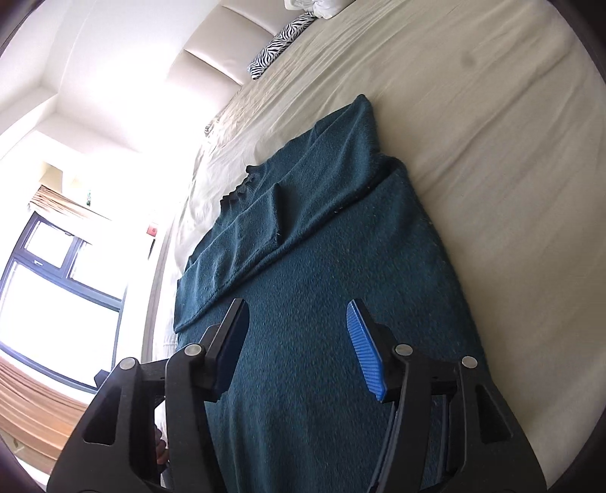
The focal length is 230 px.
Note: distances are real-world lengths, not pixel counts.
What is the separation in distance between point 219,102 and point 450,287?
1960 millimetres

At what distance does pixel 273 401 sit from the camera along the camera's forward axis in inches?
7.44

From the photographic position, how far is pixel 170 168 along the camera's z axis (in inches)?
84.57

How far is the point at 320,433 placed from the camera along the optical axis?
0.14 metres

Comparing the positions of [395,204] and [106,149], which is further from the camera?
[106,149]

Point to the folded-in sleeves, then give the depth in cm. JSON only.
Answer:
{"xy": [265, 227], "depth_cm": 30.5}

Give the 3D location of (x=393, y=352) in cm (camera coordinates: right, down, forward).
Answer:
(3.5, 4.0, 7.4)

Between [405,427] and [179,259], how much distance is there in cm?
66.0

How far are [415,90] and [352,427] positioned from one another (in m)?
0.32

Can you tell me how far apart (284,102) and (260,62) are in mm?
1048

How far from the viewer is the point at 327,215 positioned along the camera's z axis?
0.745ft

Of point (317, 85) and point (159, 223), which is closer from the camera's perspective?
point (317, 85)

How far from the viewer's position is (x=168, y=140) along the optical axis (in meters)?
1.87

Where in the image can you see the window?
[57,284]

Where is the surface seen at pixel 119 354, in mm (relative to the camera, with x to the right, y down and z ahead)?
(-1781, 1106, 1639)

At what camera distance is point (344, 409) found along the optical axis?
0.14m

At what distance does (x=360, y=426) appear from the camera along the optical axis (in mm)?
121

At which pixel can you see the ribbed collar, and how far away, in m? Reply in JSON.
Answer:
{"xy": [238, 189], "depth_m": 0.424}

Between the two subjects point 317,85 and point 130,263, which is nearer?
point 317,85

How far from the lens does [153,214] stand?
7.121 feet
